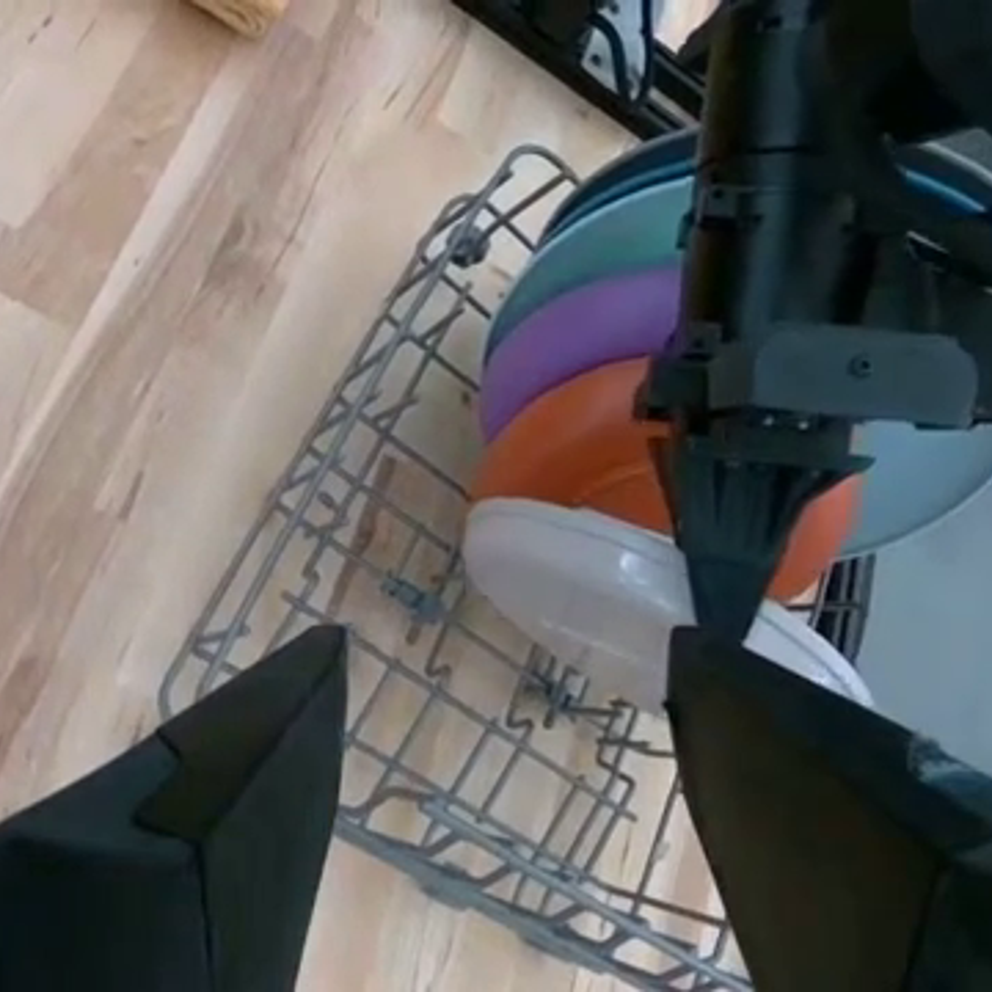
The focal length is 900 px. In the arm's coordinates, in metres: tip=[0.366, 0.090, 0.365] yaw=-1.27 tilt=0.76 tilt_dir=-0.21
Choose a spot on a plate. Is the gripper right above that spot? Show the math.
Plate: at (602, 563)
Spot straight below the gripper: (125, 729)
Gap right in the picture ≈ 0.132 m
Gap up in the picture ≈ 0.054 m
Picture right, in the arm's axes = (cos(yaw), sin(yaw)) = (cos(-1.27), sin(-1.27)) = (0.296, -0.955)
Picture up, in the arm's axes = (-sin(yaw), cos(yaw)) = (0.955, 0.296)
Move = gap right × picture right + gap up × picture up = 0.132 × (0.296, -0.955) + 0.054 × (0.955, 0.296) = (0.091, -0.110) m
New position = tip + move = (0.366, 0.090) + (0.091, -0.110) = (0.457, -0.020) m
Length of the move = √(0.091² + (-0.110)²) = 0.143 m
Lined up (within 0.02 m)? 0.143 ≥ 0.02, so no
